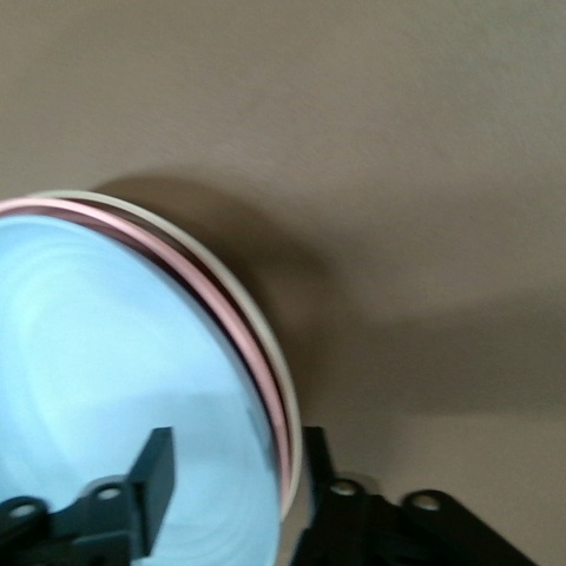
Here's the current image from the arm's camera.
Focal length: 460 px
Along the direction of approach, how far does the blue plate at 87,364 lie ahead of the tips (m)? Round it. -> Still 0.05 m.
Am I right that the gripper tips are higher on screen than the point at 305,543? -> Yes.
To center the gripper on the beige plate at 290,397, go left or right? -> That's right.
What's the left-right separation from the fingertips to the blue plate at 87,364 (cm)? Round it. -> Probably 7 cm left.
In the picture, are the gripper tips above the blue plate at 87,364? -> No.
